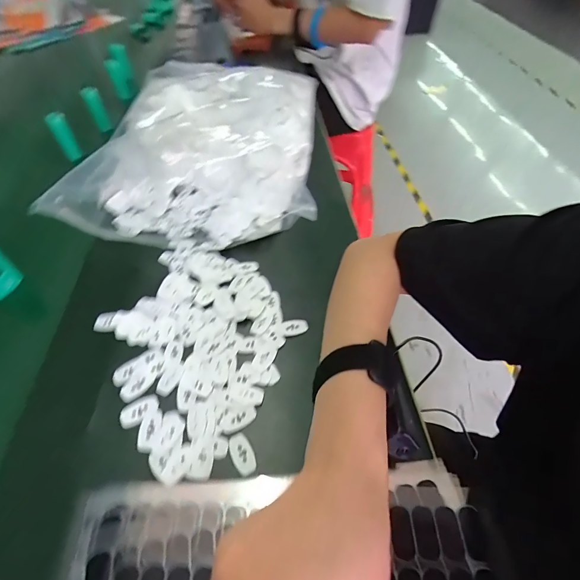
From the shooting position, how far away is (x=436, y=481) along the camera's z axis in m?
0.258

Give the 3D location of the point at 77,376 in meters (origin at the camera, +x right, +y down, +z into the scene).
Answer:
(-0.203, 0.083, 0.325)

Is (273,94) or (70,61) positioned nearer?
(273,94)

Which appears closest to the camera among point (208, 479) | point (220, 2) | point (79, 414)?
point (208, 479)

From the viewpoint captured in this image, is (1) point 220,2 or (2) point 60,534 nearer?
(2) point 60,534

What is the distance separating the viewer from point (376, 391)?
216mm

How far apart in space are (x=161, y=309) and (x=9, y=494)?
7.34 inches

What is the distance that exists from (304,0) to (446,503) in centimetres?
124.5

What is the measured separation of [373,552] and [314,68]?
1.091 m

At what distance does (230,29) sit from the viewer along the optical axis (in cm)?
90.1

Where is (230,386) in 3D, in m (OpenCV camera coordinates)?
(-0.054, 0.089, 0.312)

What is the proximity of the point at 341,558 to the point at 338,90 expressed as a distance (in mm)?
1055

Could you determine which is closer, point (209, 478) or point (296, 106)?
point (209, 478)

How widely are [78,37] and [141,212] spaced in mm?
874

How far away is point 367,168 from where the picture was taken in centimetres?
116.7

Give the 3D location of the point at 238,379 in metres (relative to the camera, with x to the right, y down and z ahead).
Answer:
(-0.048, 0.084, 0.317)

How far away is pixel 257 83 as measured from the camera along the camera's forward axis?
557 mm

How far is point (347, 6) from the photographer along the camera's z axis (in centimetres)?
75.0

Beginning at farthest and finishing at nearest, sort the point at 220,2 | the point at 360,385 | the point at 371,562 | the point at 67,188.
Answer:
the point at 220,2 > the point at 67,188 > the point at 360,385 > the point at 371,562

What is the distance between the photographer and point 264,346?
0.337 meters

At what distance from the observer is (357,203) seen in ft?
4.249

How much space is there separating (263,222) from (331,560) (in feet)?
1.202

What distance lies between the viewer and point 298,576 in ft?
0.455
